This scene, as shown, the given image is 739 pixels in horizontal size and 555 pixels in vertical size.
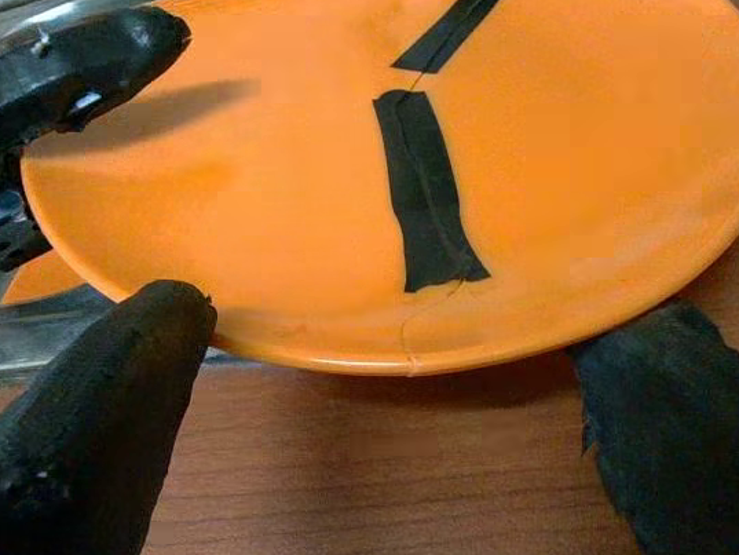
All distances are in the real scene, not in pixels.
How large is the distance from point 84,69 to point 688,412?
17.0 cm

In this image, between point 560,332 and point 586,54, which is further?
point 586,54

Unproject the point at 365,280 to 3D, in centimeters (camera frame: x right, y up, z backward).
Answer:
(-0.1, -0.1, -12.6)

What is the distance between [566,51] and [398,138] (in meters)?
0.061

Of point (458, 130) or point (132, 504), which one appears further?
point (458, 130)

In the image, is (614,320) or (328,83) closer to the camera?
(614,320)

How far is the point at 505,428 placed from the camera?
11.8cm

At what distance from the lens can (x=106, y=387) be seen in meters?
0.067

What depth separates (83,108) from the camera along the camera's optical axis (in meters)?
0.166

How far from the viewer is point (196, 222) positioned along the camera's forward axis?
14.9 centimetres

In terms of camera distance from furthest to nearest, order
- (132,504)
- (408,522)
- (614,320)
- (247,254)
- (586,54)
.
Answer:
(586,54), (247,254), (408,522), (614,320), (132,504)

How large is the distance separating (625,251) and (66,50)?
160mm

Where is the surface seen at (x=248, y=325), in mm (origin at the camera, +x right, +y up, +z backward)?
(-25, -10, -114)

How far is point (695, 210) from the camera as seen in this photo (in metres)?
0.113

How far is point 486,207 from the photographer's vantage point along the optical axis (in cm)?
13.5

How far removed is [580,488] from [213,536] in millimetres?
79

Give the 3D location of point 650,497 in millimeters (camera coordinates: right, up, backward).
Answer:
(37, -29, -77)

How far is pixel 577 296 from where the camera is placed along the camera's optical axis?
100 mm

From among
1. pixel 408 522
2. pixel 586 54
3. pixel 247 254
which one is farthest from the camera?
pixel 586 54

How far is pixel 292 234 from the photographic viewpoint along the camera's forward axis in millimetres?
141

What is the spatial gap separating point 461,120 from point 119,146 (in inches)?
4.23

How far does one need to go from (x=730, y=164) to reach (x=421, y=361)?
8.1cm

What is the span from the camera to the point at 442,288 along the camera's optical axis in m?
0.120
